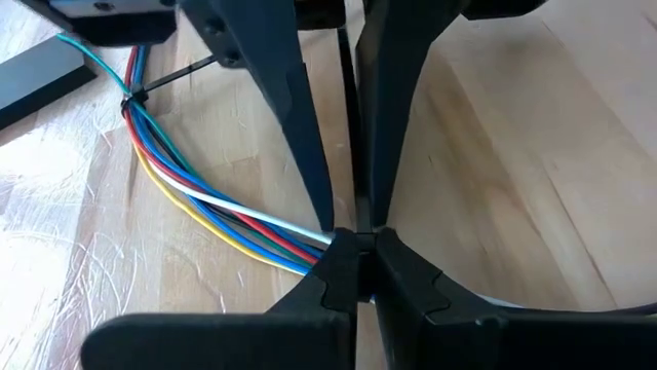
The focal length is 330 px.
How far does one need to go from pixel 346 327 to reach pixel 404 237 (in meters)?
0.086

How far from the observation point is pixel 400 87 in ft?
0.319

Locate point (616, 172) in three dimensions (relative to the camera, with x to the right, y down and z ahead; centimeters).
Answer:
(9.9, -0.6, 11.3)

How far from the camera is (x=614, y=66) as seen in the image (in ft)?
0.432

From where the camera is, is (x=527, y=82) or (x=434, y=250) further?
(x=527, y=82)

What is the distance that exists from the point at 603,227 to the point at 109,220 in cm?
19.3

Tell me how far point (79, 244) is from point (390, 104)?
0.480 feet

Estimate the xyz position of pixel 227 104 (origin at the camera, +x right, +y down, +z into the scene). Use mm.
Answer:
(-52, -42, 166)

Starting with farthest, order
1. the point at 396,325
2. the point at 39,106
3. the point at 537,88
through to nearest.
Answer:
the point at 39,106 → the point at 537,88 → the point at 396,325

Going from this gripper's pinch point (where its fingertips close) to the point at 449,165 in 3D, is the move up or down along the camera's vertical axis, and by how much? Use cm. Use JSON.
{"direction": "up", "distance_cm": 2.8}

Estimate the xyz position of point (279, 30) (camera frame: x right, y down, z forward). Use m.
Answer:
(-0.014, -0.042, 0.088)

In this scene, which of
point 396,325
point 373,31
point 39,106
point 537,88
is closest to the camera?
point 396,325

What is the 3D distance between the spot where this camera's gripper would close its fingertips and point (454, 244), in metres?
0.033

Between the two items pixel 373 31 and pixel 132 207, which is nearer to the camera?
pixel 373 31

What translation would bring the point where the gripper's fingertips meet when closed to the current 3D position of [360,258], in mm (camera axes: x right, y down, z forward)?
(-2, -1, -22)

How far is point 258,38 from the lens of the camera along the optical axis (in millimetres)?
89

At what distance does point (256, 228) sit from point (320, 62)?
0.090m

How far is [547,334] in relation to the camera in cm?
3.4

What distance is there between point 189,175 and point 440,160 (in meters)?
0.106

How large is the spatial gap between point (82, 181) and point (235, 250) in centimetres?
9.6

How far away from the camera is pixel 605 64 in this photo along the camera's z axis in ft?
0.436

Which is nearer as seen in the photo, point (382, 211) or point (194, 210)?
point (382, 211)

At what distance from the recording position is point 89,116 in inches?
7.23

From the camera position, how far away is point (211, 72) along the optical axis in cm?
17.9

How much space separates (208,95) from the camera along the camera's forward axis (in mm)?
172

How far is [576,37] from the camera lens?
5.55 inches

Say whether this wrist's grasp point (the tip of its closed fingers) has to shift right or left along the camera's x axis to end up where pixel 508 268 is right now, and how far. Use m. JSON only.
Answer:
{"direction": "right", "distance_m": 0.047}
